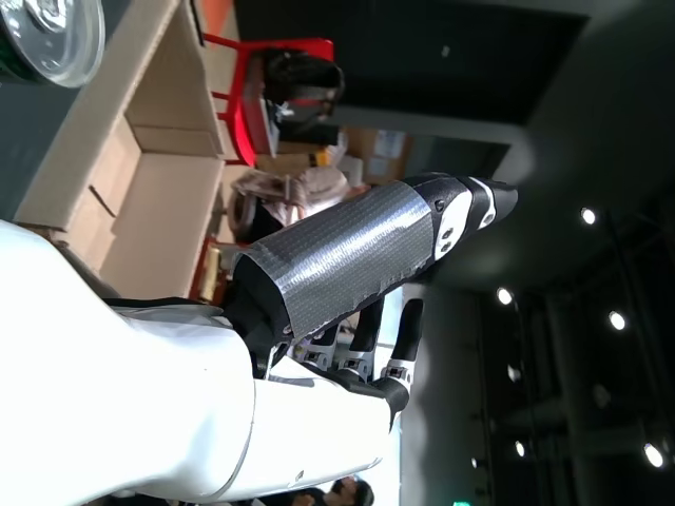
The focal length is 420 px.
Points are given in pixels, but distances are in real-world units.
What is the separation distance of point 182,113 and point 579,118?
3367 mm

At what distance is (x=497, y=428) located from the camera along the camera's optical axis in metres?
4.43

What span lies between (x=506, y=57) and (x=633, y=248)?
7.277ft

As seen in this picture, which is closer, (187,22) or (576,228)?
(187,22)

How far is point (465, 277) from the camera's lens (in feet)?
16.59

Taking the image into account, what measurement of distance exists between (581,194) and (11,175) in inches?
163.62

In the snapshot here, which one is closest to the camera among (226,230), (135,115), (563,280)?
(135,115)

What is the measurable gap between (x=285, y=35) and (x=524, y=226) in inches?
111.06

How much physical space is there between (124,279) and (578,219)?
4295 mm

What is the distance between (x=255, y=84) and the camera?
171.5 cm

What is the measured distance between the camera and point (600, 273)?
411.8cm

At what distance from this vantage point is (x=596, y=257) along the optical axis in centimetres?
418.1

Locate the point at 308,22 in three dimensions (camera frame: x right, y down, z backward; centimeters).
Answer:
(-22.9, -163.0, -288.7)

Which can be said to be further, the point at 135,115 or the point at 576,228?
the point at 576,228

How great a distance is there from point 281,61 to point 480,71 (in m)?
1.79

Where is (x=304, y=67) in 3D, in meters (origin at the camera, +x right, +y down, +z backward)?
(-0.149, -0.757, -1.669)

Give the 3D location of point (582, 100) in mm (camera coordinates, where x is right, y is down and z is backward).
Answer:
(1710, -1096, -2913)

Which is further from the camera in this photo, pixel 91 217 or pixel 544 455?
pixel 544 455

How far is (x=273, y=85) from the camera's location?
173.0cm

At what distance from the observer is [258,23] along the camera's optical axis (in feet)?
9.72

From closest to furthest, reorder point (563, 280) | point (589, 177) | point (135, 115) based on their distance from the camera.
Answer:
point (135, 115) < point (589, 177) < point (563, 280)

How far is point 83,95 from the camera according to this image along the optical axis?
0.829 feet

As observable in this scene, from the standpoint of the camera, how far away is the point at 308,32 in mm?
2941
